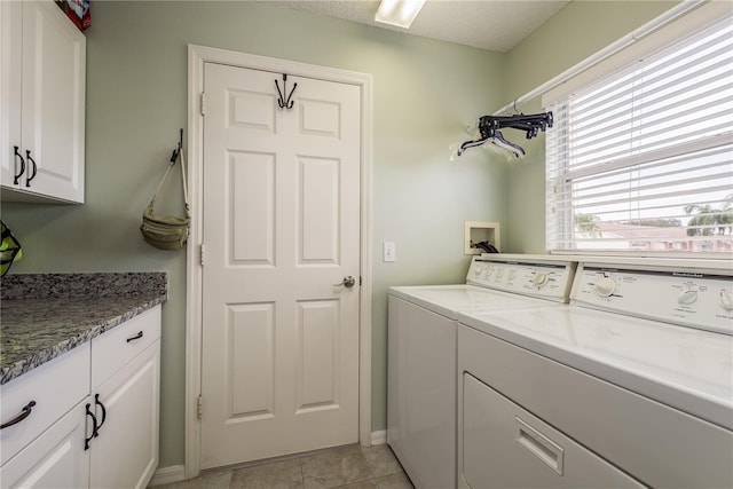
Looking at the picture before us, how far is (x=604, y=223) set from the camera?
153 cm

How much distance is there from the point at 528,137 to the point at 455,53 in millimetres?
820

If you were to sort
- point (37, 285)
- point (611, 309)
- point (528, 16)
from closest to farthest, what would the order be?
1. point (611, 309)
2. point (37, 285)
3. point (528, 16)

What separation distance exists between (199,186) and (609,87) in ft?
6.90

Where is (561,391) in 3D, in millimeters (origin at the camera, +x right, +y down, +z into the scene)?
(473, 355, 743)

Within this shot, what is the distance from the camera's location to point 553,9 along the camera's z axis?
5.66 ft

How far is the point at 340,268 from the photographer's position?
180cm

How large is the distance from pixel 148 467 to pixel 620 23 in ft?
9.72

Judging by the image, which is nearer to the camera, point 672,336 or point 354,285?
point 672,336

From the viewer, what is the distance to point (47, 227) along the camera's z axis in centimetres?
142

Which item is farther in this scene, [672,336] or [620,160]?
[620,160]

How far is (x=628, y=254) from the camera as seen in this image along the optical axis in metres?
1.39

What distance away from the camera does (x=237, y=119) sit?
1.64 metres

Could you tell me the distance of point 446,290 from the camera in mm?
1764

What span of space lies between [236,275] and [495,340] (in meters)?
1.30

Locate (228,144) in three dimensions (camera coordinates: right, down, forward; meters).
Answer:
(-0.73, -0.53, 1.63)

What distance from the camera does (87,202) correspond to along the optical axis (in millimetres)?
1460

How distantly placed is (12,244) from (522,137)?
2717mm

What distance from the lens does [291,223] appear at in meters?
1.72

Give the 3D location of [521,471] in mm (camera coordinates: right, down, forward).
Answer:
(435, 636, 861)

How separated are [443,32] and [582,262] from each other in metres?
1.59

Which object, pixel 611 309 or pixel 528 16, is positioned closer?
pixel 611 309

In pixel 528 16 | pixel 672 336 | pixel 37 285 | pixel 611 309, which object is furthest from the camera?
pixel 528 16
